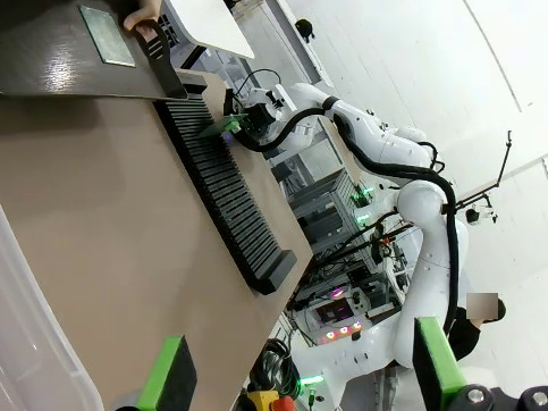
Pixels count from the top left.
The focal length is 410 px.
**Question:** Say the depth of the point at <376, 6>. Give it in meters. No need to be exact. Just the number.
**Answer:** 3.82

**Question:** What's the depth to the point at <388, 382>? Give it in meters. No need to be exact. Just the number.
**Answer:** 4.05

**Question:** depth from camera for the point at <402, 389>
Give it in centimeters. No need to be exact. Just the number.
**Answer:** 399

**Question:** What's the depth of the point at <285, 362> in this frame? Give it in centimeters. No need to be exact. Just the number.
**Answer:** 100

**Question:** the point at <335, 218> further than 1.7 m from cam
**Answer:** yes

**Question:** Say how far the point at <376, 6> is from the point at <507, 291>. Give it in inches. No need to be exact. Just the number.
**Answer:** 136

